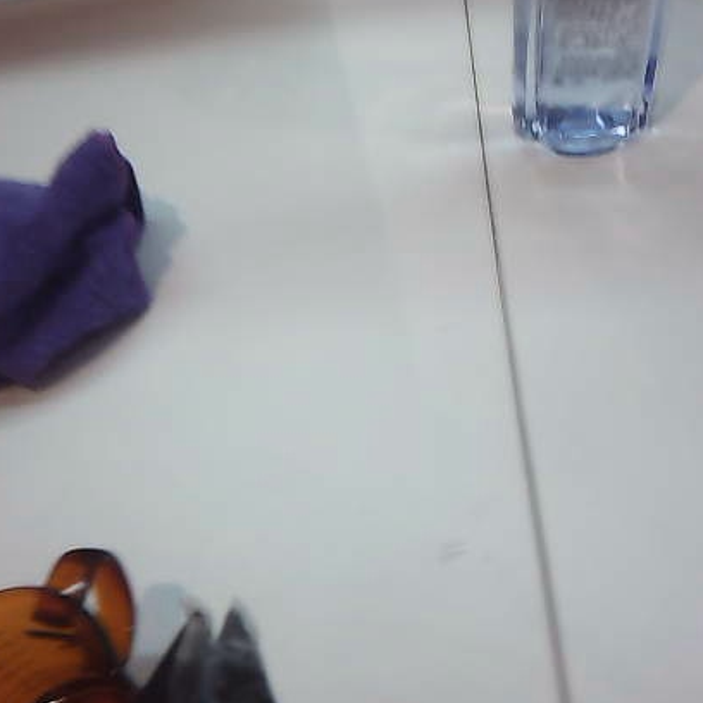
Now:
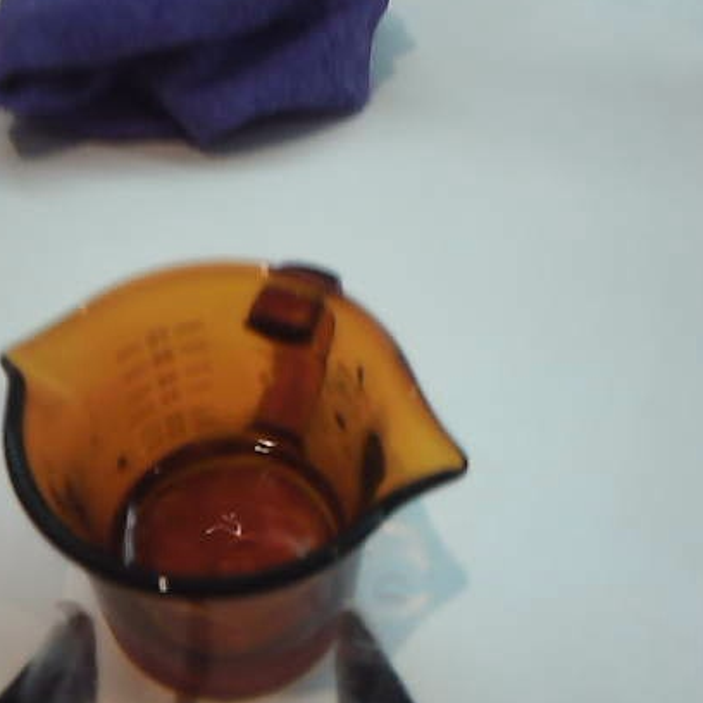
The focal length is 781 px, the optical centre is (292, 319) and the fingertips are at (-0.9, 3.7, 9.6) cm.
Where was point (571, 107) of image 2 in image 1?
[307, 253]
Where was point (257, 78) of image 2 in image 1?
[48, 327]
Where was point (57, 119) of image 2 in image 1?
out of view
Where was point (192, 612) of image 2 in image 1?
out of view
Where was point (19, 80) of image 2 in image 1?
out of view
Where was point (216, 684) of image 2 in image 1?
out of view
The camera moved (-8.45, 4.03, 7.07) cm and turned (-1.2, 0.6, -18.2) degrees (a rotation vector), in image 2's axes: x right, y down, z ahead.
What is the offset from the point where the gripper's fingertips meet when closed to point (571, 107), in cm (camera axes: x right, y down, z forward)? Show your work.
Same point in image 1: (307, 253)
Lens distortion: small
Corrected for the turn = (307, 253) rotated by (1.2, -0.6, 18.2) degrees = (321, 244)
Shift in x = 321 - 571 = -250 px
Pixels from centre = 321 - 292 = 29 px
Depth = (focal length * move right - pixels from centre * move ahead) / shift = (781 * (-8.45) - 29 * 7.07) / (-250) = (-6599.45 - 205.03) / (-250) = -6804.48 / (-250) = 27.2 cm
Right of the camera = (x - centre x) * depth / focal length = (571 - 292) * 27.2 / 781 = 9.7 cm
Down from the camera = (y - centre y) * depth / focal length = (107 - 319) * 27.2 / 781 = -7.4 cm
From the fingertips = (right, down, depth) - fingertips = (9.7, -7.4, 27.2) - (-0.9, 3.7, 9.6) = (10.6, -11.1, 17.6) cm
If I closed now, would that point be between the fingertips? no
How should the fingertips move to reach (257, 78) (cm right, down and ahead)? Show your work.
Same point in image 1: (48, 327)
Lens distortion: small
Corrected for the turn = (48, 327) rotated by (1.2, -0.6, 18.2) degrees = (51, 233)
Shift in x = 51 - 257 = -206 px
Pixels from centre = 51 - 292 = -241 px
Depth = (focal length * move right - pixels from centre * move ahead) / shift = (781 * (-8.45) - (-241) * 7.07) / (-206) = (-6599.45 - (-1703.87)) / (-206) = -4895.58 / (-206) = 23.8 cm
Right of the camera = (x - centre x) * depth / focal length = (257 - 292) * 23.8 / 781 = -1.1 cm
Down from the camera = (y - centre y) * depth / focal length = (78 - 319) * 23.8 / 781 = -7.3 cm
From the fingertips = (right, down, depth) - fingertips = (-1.1, -7.3, 23.8) - (-0.9, 3.7, 9.6) = (-0.2, -11.0, 14.2) cm
If I closed now, would that point be between the fingertips? no
